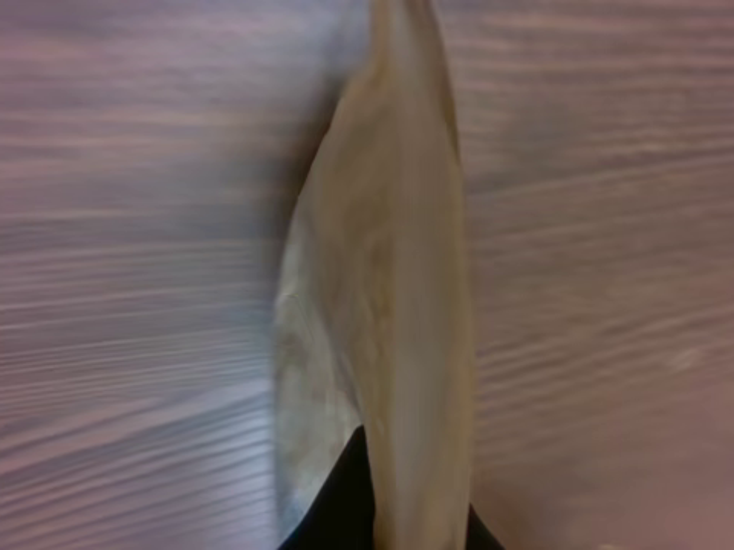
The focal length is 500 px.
Query: I want to know how far the spot at pixel (412, 231) is from the camera.
a: 41 cm
b: 24 cm
Result: b: 24 cm
Query: Say how far the spot at pixel (83, 495) is from the spot at pixel (89, 75).
a: 11 cm
b: 20 cm
Result: b: 20 cm
Query: Quick one: depth of the spot at pixel (113, 323)?
a: 23 cm
b: 37 cm
Result: a: 23 cm
Query: which is deeper the spot at pixel (83, 495) or the spot at pixel (89, 75)
a: the spot at pixel (83, 495)
b: the spot at pixel (89, 75)
Result: a: the spot at pixel (83, 495)
Query: How much distance separates the camera from the spot at pixel (289, 38)?
a: 21 cm
b: 31 cm
Result: a: 21 cm
Query: If you measured straight from the spot at pixel (113, 323) to the spot at pixel (8, 145) with a ruler, what would you get?
a: 4 cm
b: 8 cm
c: 31 cm
d: 16 cm
Result: b: 8 cm
Query: How far away from the viewer does the spot at pixel (8, 145) sit?
a: 21 cm
b: 9 cm
c: 13 cm
Result: a: 21 cm
